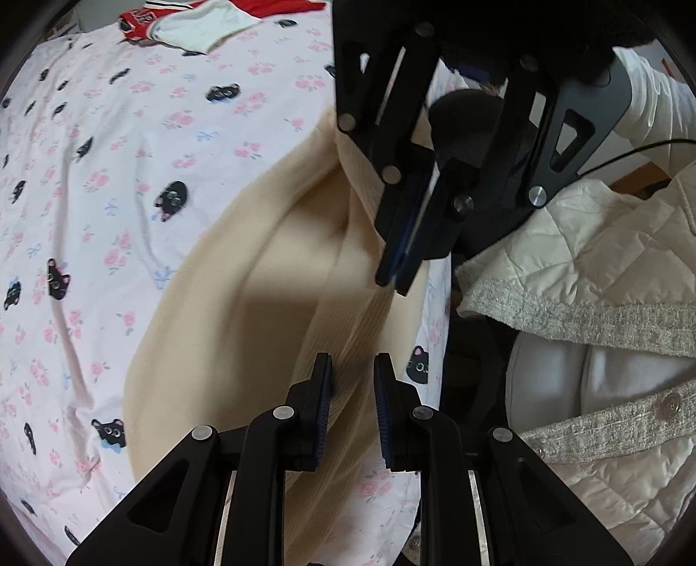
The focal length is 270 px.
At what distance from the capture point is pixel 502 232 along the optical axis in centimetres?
29.2

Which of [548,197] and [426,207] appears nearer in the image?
[548,197]

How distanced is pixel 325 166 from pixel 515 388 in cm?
28.5

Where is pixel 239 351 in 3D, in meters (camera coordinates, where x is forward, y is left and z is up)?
(0.134, 0.059, -0.030)

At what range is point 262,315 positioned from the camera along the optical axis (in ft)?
0.47

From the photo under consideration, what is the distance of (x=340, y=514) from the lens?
12.4 centimetres

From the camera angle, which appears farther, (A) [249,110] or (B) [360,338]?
(A) [249,110]

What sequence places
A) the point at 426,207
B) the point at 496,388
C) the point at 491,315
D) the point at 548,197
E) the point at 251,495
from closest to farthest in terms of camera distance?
the point at 251,495 → the point at 548,197 → the point at 426,207 → the point at 491,315 → the point at 496,388

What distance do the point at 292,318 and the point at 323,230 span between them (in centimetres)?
5.8

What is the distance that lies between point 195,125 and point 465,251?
1.211 ft

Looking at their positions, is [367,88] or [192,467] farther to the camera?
[367,88]

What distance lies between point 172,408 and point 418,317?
0.525 feet

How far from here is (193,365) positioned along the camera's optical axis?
124 millimetres

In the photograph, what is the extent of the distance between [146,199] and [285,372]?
156 mm

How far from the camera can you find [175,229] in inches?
5.51

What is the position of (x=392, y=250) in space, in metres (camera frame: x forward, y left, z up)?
(0.104, -0.017, 0.018)

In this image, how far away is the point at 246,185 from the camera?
16.0 centimetres

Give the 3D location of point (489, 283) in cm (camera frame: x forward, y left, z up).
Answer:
(26.7, -15.6, 1.3)

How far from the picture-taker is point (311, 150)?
16.5 cm

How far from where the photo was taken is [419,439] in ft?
0.22

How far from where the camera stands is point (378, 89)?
7.8 centimetres

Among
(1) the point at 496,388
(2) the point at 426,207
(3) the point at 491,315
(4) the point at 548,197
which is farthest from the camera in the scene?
(1) the point at 496,388

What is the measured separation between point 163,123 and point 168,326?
0.18 meters
